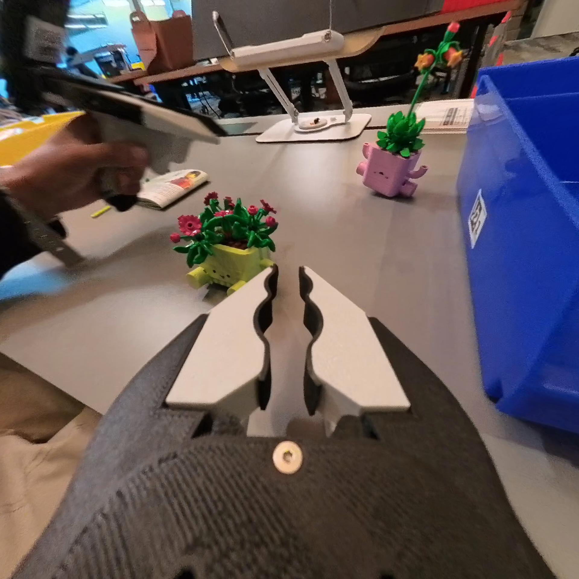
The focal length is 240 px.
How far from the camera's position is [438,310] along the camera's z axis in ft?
0.575

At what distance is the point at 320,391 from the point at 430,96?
165.64 inches

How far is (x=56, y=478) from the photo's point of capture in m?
0.167

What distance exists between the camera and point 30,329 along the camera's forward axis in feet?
0.742

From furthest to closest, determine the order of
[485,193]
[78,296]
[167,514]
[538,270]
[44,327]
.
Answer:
[78,296], [44,327], [485,193], [538,270], [167,514]

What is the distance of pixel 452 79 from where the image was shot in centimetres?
309.2

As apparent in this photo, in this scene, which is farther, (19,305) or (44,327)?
(19,305)

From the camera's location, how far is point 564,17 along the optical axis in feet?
12.419

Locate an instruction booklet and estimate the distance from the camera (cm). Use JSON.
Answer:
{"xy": [175, 185], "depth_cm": 38.7}

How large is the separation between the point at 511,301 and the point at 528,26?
7.312 m

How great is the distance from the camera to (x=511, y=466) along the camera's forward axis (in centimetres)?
11.2

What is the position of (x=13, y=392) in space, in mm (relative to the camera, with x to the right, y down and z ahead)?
(-300, 112, 264)

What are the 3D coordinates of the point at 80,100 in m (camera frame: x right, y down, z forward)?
(-0.175, -0.158, 0.203)

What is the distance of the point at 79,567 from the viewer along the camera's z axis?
0.037m

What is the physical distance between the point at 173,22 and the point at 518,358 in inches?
109.56

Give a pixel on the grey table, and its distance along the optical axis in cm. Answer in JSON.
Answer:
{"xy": [344, 238], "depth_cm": 25.0}

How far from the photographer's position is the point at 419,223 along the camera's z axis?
9.82 inches

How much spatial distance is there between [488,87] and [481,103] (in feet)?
0.074

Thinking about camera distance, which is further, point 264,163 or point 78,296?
point 264,163
